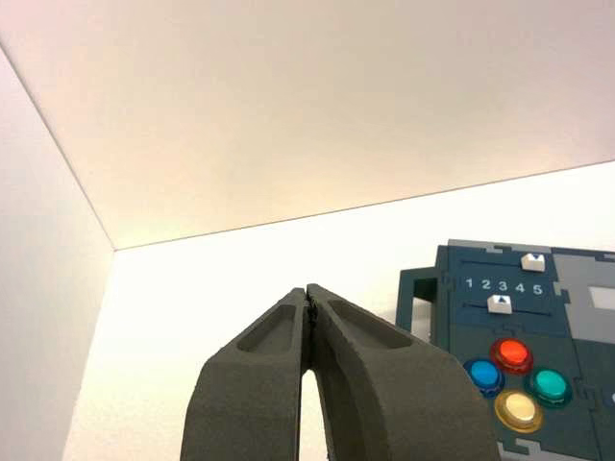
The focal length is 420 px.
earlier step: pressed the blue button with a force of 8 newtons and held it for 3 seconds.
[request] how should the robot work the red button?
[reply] press it gently straight down
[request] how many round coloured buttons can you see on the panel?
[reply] four round buttons
[request] camera to the bottom slider at 498,304 distance pls
A rough figure will do.
[reply] 38 centimetres
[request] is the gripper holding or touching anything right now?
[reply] no, the gripper doesn't seem to be holding anything.
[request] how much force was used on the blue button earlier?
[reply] the blue button was pressed with 8 newtons of force.
